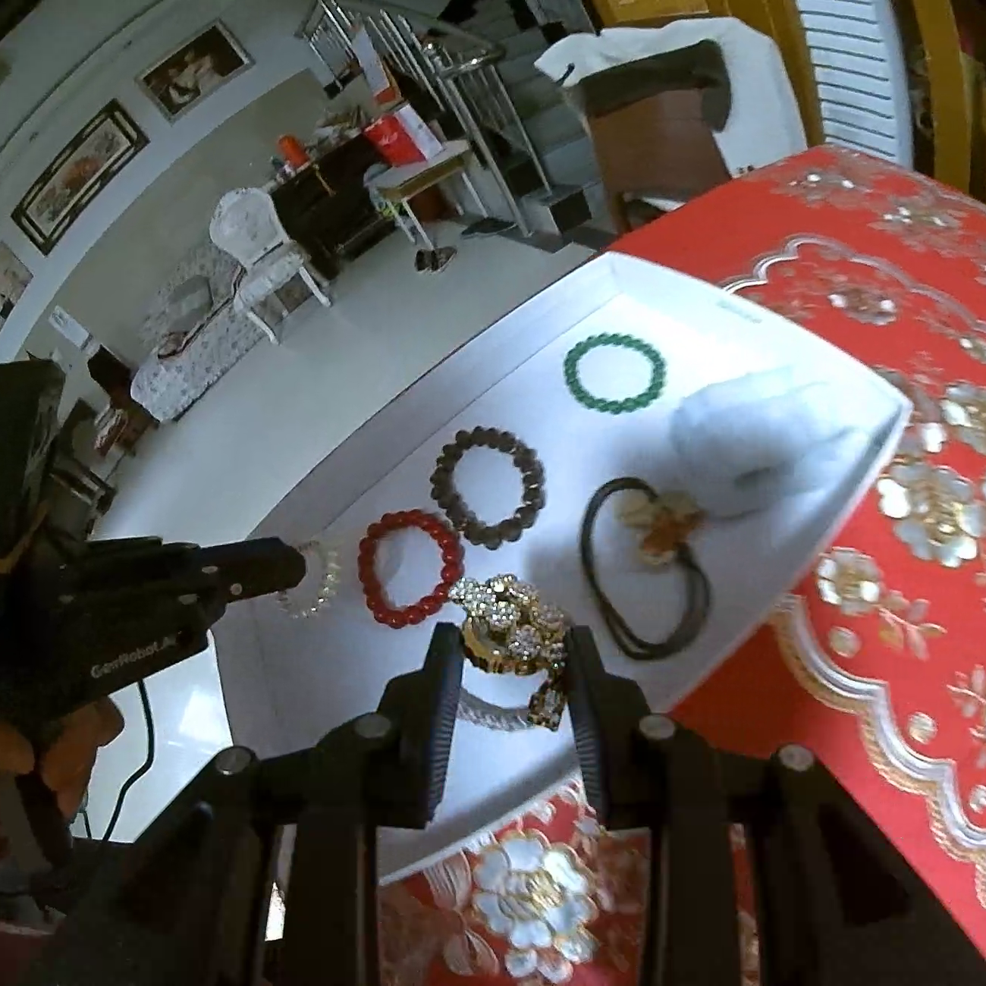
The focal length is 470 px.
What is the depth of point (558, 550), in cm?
20.4
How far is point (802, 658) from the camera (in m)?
0.144
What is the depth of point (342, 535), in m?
0.269
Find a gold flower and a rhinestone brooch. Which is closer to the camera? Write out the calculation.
Gold flower: pixel (669, 526), depth ≈ 18.5 cm
Rhinestone brooch: pixel (513, 634), depth ≈ 12.1 cm
Comparison: 12.1 < 18.5
Answer: rhinestone brooch
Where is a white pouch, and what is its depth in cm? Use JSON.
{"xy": [763, 441], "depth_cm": 15.7}
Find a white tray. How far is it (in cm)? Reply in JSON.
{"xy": [687, 281], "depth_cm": 22.0}
